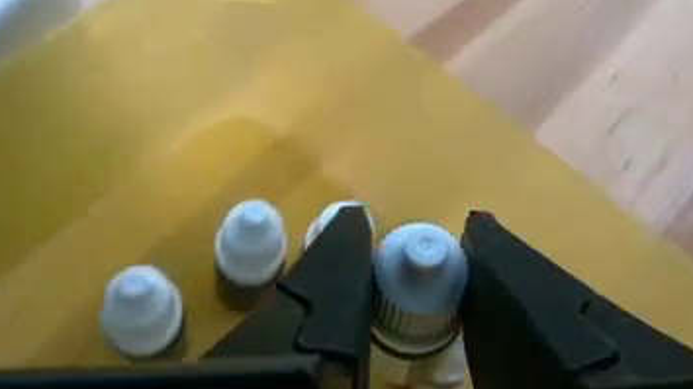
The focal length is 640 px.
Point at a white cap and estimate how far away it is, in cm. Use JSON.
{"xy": [141, 313], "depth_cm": 13.6}
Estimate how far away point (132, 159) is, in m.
0.20
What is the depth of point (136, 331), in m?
0.14
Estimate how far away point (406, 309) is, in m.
0.09
